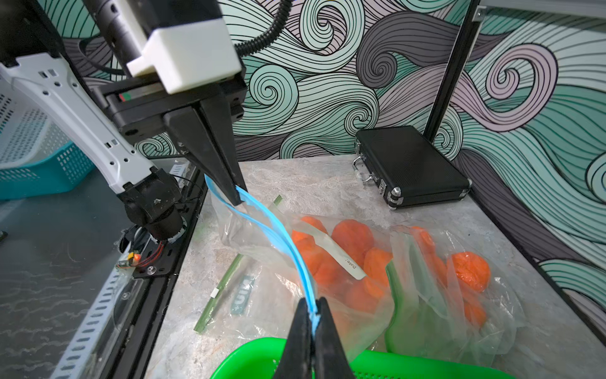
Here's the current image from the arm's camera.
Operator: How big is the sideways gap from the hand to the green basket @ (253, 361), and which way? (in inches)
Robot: 2.7 in left
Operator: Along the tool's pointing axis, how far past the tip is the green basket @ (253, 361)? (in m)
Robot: about 0.081 m
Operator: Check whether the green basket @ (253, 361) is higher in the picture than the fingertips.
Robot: no
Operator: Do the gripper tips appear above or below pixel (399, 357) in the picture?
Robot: above
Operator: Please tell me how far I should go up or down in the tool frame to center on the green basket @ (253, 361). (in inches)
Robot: 8.1 in down
